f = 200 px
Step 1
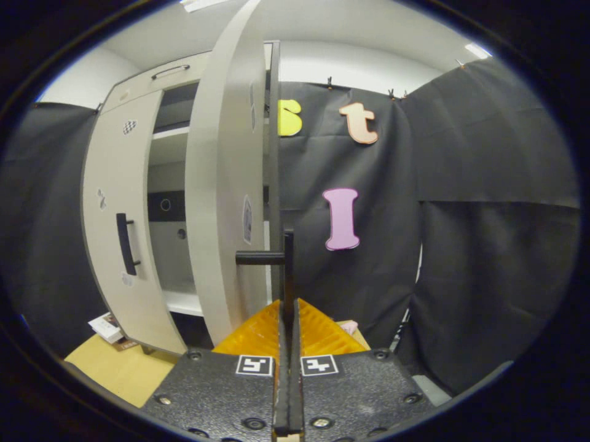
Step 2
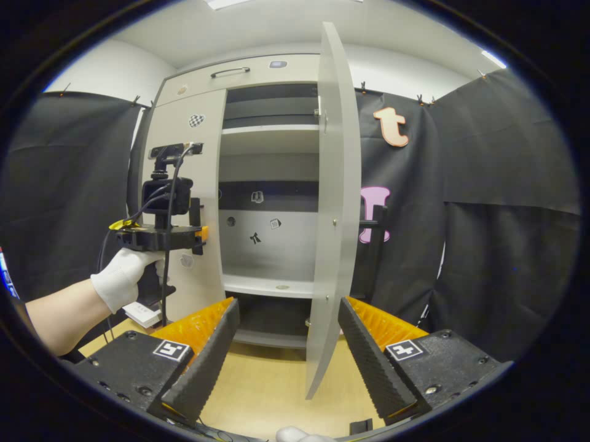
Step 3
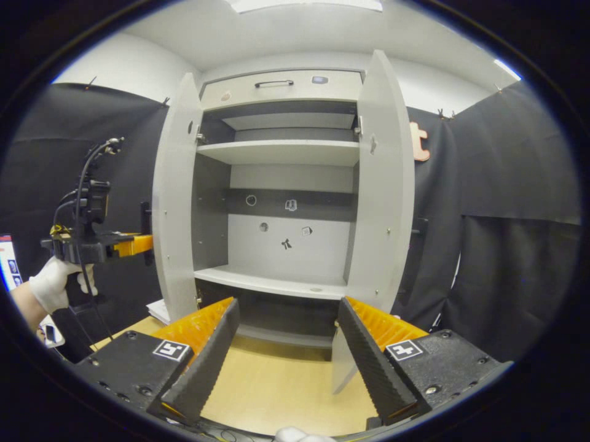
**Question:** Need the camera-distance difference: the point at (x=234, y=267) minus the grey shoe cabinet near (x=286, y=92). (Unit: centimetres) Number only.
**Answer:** 32.9

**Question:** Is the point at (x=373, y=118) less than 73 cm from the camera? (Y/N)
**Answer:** Y

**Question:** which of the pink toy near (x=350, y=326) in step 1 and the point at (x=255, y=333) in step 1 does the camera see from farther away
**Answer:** pink toy near (x=350, y=326) in step 1

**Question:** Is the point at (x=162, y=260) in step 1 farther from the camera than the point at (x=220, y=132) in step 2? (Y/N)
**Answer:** Y

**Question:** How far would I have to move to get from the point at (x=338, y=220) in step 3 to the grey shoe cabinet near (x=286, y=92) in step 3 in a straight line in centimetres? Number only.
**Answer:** 54.8

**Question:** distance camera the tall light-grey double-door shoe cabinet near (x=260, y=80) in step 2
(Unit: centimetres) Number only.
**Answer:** 37.8

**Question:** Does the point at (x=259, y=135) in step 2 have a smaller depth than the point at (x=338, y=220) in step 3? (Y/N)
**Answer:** Y

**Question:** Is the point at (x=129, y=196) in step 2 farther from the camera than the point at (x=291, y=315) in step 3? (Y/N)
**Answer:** Y

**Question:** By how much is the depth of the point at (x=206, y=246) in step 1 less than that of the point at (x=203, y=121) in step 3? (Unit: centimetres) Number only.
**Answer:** 42.6

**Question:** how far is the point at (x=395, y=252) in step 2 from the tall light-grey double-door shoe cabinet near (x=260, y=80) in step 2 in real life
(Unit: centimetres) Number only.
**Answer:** 101.4

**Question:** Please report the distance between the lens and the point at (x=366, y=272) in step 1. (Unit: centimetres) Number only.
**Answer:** 90.0

